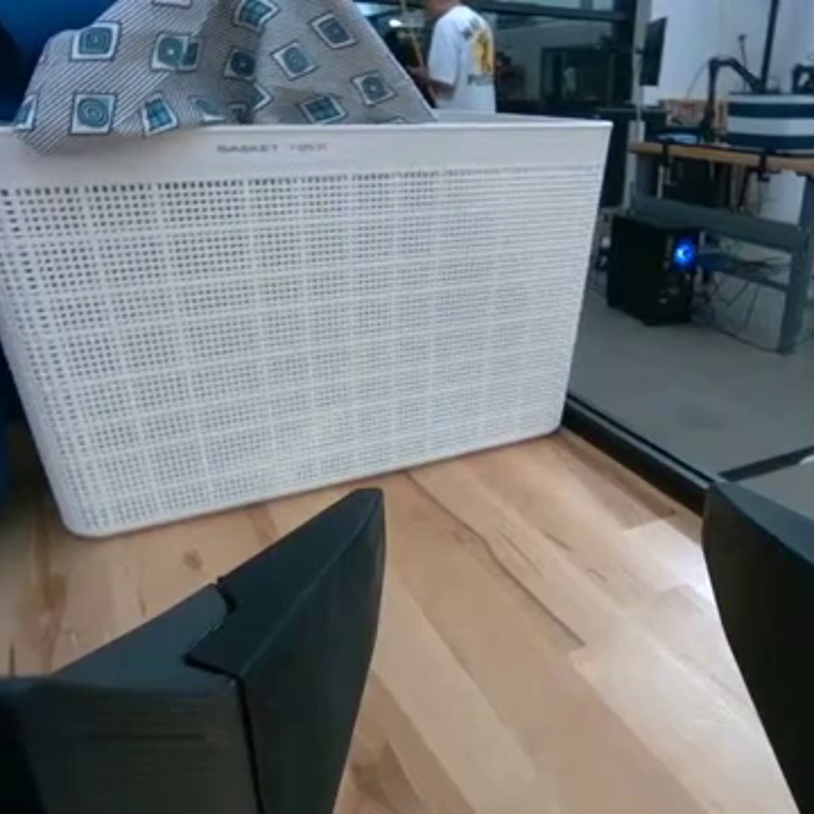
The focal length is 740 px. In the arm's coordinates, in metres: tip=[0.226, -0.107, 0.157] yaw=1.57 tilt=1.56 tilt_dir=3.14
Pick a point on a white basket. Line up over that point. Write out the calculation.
White basket: at (292, 317)
Where the gripper would land: below the image
Offset right in the image: about -0.121 m
Offset up in the image: about 0.296 m
Image right, in the arm's axes = (cos(yaw), sin(yaw)) = (cos(1.57), sin(1.57)) = (0.001, 1.000)
Image up, in the arm's axes = (-sin(yaw), cos(yaw)) = (-1.000, 0.001)
Move = offset right * image right + offset up * image up = -0.121 * (0.001, 1.000) + 0.296 * (-1.000, 0.001) = (-0.296, -0.121) m
New position = tip + move = (0.226, -0.107) + (-0.296, -0.121) = (-0.070, -0.228) m
Distance to move = sqrt((-0.296)^2 + (-0.121)^2) = 0.320 m
Already lined up (within 0.02 m)? 0.320 >= 0.02, so no
